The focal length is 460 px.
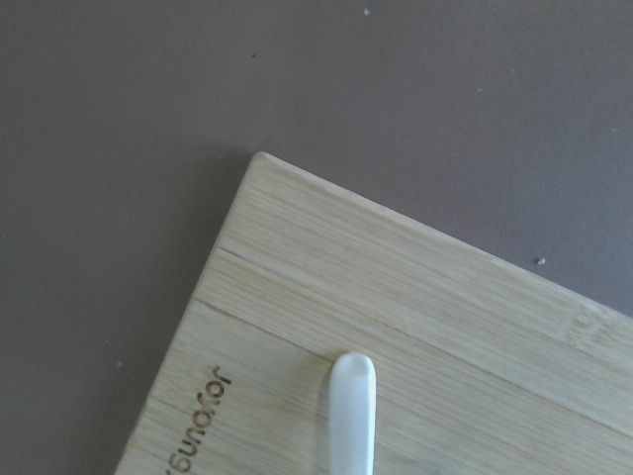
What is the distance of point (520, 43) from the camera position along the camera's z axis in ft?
0.602

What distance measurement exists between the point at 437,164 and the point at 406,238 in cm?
3.7

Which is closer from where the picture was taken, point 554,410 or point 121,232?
point 554,410

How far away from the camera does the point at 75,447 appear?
206mm

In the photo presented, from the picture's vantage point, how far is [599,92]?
0.183 metres

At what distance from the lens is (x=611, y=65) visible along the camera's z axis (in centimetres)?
18.2

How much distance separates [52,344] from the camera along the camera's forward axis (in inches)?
8.01

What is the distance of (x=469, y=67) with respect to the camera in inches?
7.30

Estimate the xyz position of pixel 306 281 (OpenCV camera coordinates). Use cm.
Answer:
(-0.5, 1.8, 17.8)

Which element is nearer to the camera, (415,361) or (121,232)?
(415,361)

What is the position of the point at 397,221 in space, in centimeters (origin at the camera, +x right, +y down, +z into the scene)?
(3.0, -0.6, 17.5)

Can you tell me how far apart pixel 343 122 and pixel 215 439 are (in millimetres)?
140

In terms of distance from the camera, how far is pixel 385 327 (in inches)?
6.98

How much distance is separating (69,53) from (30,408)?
0.158 metres

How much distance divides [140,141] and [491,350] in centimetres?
16.6

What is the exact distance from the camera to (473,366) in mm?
177

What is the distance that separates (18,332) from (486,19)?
24.1cm

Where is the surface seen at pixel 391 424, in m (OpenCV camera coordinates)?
(0.029, 0.074, 0.180)

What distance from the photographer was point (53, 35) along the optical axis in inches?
7.61

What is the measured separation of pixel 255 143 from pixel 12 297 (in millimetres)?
128
